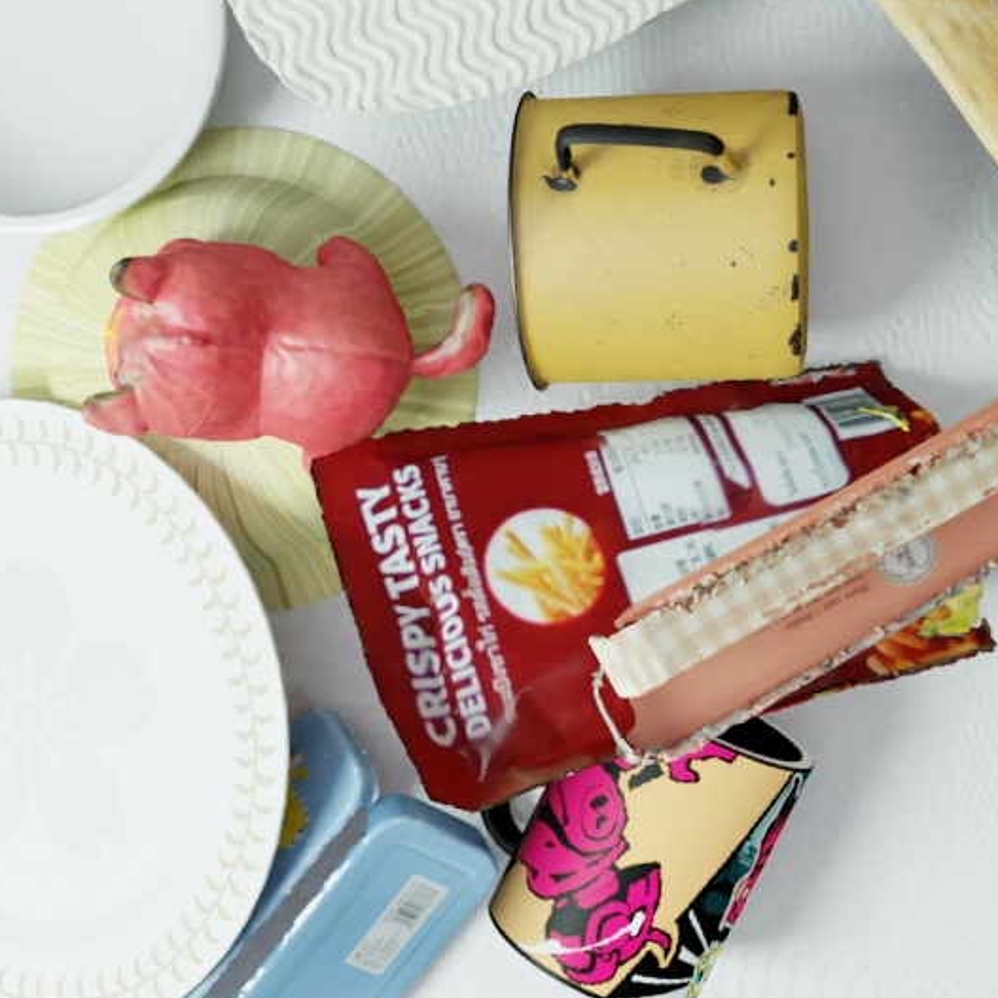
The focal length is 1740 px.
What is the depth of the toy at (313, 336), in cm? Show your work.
Endpoints: (110, 282), (491, 334)
Real size ~ 12.7 cm
Apparent size = sqrt((491 - 110)**2 + (334 - 282)**2) = 385 px
Distance = focal length * real size / apparent size = 1740 * 12.7 / 385 = 57.4 cm
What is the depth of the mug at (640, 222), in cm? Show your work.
Endpoints: (509, 235), (810, 235)
Real size ~ 10.0 cm
Apparent size = 810 - 509 = 301 px
Distance = focal length * real size / apparent size = 1740 * 10.0 / 301 = 57.8 cm
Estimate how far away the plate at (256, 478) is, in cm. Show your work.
Endpoints: (15, 310), (340, 583)
Real size ~ 15.7 cm
Apparent size = sqrt((340 - 15)**2 + (583 - 310)**2) = 424 px
Distance = focal length * real size / apparent size = 1740 * 15.7 / 424 = 64.4 cm
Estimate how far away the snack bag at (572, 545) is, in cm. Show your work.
Endpoints: (346, 602), (939, 424)
Real size ~ 20.5 cm
Apparent size = sqrt((939 - 346)**2 + (602 - 424)**2) = 619 px
Distance = focal length * real size / apparent size = 1740 * 20.5 / 619 = 57.6 cm
